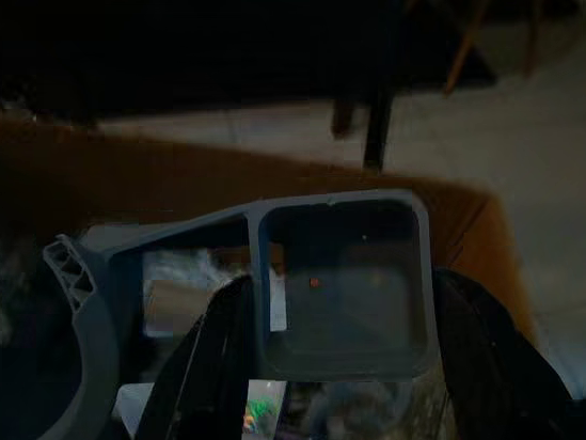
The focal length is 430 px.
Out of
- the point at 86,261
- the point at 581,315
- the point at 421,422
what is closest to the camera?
the point at 86,261

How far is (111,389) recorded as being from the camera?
0.097m

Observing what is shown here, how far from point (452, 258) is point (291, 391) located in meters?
0.175

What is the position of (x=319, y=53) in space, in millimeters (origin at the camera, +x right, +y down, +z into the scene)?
(24, -150, 398)

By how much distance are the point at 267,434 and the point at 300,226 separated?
22.1cm

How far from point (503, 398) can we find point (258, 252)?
0.060 meters

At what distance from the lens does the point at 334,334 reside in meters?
0.115

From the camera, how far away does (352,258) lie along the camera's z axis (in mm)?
116

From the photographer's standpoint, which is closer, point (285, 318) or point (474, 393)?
point (474, 393)

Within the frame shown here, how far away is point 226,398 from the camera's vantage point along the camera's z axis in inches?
3.00

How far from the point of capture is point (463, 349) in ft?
0.286

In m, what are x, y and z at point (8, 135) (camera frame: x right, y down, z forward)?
(-0.229, -0.068, 0.362)

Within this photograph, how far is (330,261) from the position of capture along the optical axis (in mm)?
117

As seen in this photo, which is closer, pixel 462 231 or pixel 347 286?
pixel 347 286

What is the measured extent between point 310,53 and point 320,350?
34.1 cm

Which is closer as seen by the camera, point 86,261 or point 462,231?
point 86,261

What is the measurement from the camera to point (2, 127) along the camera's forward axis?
1.172ft

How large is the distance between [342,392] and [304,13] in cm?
31.0

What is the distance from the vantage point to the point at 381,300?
0.372 ft

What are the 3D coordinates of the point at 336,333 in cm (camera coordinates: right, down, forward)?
(1.1, 3.0, 11.5)

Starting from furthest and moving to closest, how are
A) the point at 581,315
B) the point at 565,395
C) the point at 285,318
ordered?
1. the point at 581,315
2. the point at 285,318
3. the point at 565,395

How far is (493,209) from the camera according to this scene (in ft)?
1.079

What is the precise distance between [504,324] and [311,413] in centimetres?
25.0
